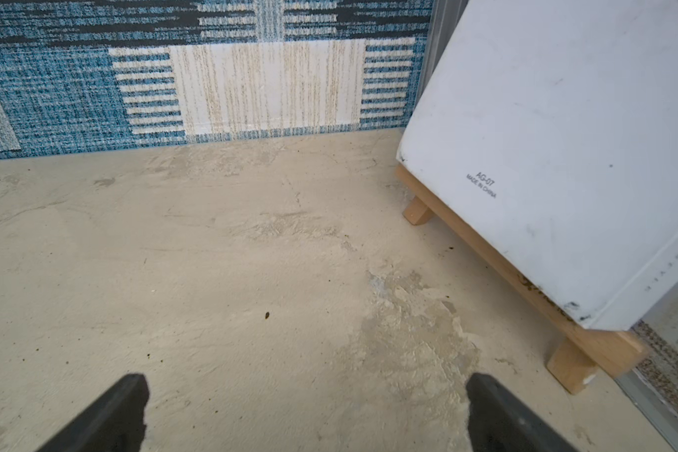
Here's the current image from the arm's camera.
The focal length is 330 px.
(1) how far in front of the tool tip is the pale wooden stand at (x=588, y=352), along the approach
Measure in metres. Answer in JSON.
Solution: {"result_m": 0.064}
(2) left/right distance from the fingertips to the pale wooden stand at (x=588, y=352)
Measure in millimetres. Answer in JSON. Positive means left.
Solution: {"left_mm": -148}
